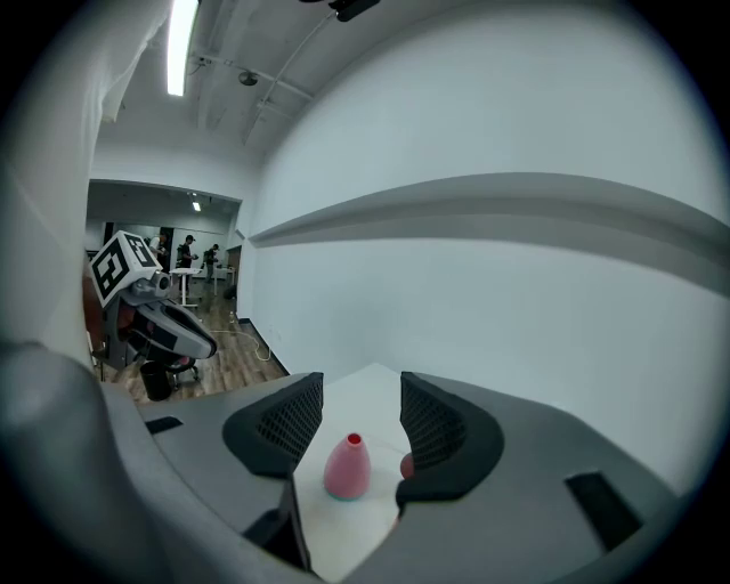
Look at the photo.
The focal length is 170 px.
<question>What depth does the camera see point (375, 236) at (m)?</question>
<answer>0.857</answer>
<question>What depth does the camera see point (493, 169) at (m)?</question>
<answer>0.368</answer>
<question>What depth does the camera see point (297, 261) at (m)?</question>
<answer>1.473</answer>
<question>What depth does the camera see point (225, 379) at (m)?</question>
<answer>1.338</answer>
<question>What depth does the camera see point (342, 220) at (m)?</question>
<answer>1.049</answer>
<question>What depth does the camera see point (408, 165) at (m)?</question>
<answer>0.560</answer>
